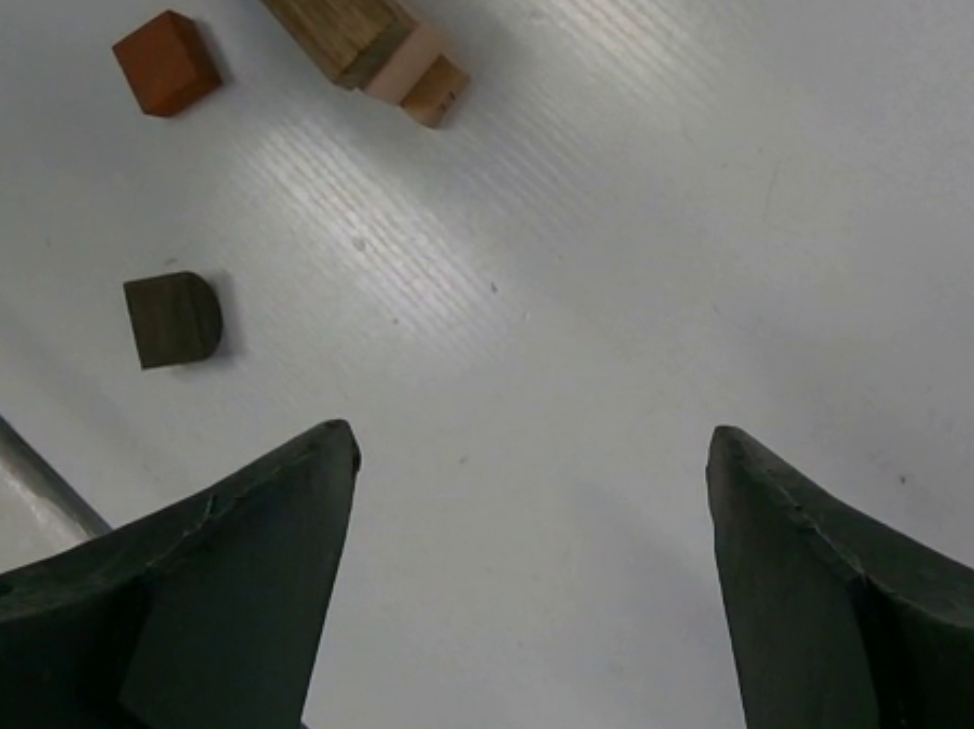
[request] If you push the dark block at <174, 310> toward the centre of the photo, on which side of it are you, left or right?
[reply] Left.
[request] If objects in the photo were listed from top to bottom, which of the reddish-orange wooden cube at <167, 65> or the dark block at <174, 310> would come earlier?
[reply] The reddish-orange wooden cube.
